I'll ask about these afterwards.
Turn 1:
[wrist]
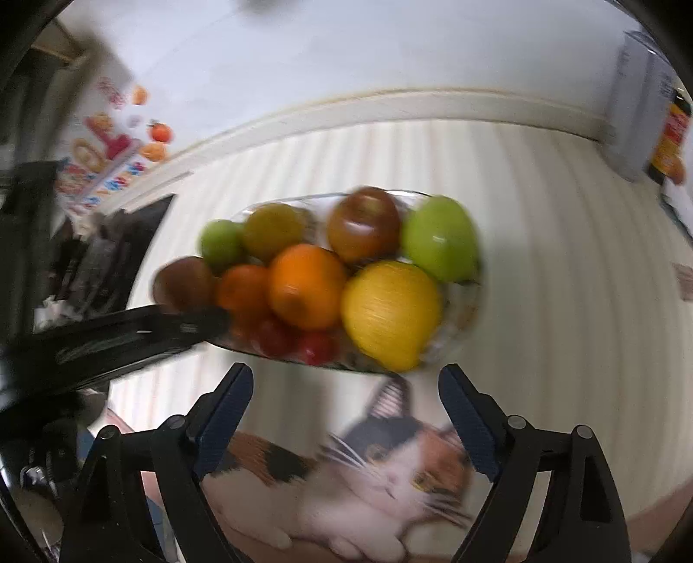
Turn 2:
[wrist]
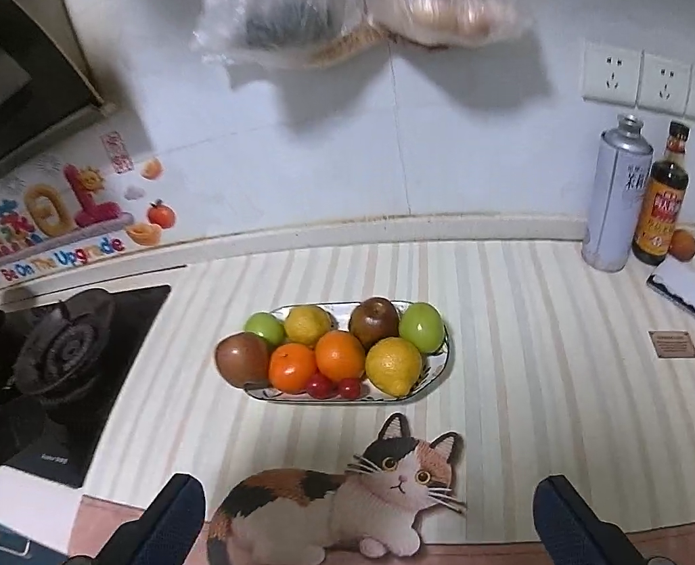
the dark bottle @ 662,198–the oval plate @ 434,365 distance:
441 millimetres.
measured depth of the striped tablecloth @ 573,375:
449 millimetres.
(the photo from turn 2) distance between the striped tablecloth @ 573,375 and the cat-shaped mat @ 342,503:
315 millimetres.
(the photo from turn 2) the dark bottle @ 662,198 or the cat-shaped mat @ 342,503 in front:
The cat-shaped mat.
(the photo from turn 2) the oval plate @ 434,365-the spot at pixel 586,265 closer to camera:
The oval plate @ 434,365.
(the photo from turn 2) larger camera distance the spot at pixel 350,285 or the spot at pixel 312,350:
The spot at pixel 350,285.
